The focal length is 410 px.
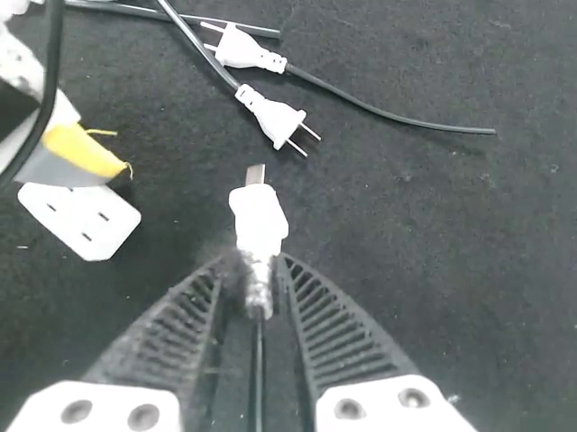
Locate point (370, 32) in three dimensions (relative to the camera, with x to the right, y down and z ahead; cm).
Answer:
(5.3, -10.9, 25.2)

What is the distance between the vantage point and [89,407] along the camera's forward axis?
0.076m

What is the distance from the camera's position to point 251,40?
0.229m

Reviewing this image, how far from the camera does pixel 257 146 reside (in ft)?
0.742

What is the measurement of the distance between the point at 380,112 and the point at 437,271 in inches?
3.76

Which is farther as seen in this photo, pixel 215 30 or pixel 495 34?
pixel 495 34

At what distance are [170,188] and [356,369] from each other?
0.153m

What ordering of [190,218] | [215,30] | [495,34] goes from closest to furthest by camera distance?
[190,218], [215,30], [495,34]

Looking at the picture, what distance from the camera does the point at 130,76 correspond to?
0.224 m

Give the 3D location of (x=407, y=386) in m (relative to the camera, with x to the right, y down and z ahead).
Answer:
(0.024, 0.035, 0.081)

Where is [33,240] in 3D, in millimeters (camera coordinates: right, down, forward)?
(-121, 15, 199)

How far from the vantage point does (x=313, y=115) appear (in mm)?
235

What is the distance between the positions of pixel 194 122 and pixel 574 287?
23.5 centimetres

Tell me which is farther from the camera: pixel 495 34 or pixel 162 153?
pixel 495 34

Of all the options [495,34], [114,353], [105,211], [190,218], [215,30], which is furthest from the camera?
[495,34]

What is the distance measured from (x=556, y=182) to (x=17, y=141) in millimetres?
275

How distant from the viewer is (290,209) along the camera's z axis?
221mm

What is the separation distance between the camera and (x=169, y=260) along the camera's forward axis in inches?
8.14

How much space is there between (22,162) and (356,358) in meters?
0.119

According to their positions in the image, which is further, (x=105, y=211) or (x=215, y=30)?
(x=215, y=30)

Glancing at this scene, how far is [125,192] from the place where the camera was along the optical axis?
0.211 meters

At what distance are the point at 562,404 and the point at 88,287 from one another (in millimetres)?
254

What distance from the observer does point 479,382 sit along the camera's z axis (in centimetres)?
21.5
